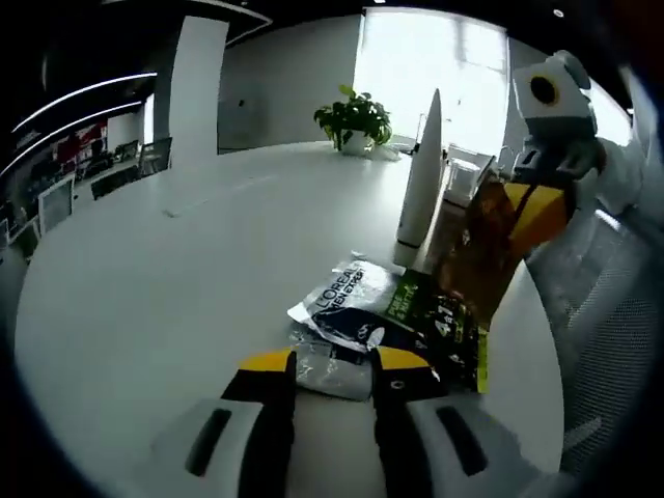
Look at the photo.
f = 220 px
**Is the tall white tube near (420, 182) farther from the camera than pixel (413, 368)? Write 1 for yes and 0 for no.**
1

**Which sits in front relative to the camera, the broad white counter near (155, 280) or the potted plant near (354, 119)?**
The broad white counter

**How much deeper does pixel (331, 229) sit in the image than pixel (196, 284)? Roughly is fine. Write numbers in words.**
One hundred ten millimetres

**Depth of pixel (205, 231) from the viewer? Roughly is fine. Write numbers in words.**
Two hundred sixty-five millimetres

